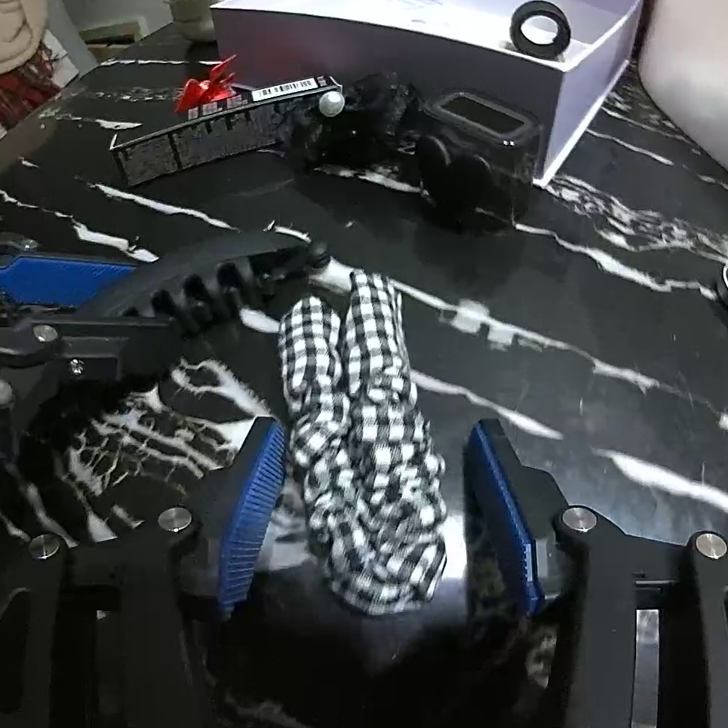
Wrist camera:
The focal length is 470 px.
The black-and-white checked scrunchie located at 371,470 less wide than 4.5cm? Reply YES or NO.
YES.

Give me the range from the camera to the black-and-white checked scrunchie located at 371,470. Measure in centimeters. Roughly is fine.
10

